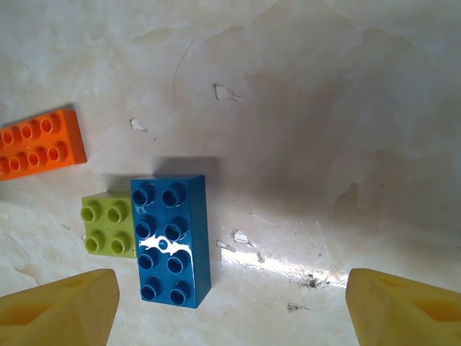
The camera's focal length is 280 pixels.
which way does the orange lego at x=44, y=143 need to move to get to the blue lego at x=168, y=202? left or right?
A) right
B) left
A
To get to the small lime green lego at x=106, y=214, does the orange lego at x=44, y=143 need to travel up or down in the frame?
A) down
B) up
A
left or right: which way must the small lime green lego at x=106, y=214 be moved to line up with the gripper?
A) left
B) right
B
